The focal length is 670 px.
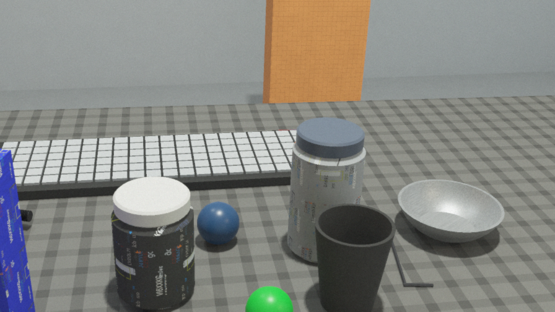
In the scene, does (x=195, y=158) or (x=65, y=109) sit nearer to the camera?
(x=195, y=158)

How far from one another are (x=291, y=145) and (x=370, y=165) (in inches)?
4.05

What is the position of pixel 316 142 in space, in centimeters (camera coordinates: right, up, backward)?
(3.5, 1.2, -59.2)

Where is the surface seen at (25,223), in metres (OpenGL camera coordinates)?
(-0.262, -0.070, -0.692)

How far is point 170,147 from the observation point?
830mm

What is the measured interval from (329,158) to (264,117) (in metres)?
0.39

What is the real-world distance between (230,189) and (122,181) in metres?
0.12

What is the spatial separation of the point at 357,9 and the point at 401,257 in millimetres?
1513

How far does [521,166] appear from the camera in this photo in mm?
860

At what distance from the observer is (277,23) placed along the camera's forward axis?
2040mm

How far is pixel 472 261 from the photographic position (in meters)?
0.66

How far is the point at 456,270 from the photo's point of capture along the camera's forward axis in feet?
2.12

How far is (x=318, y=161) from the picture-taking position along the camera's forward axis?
1.959 feet

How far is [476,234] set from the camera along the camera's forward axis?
659mm

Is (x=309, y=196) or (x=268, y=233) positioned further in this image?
(x=268, y=233)

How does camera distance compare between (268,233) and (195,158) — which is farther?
(195,158)

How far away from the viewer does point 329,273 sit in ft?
1.83
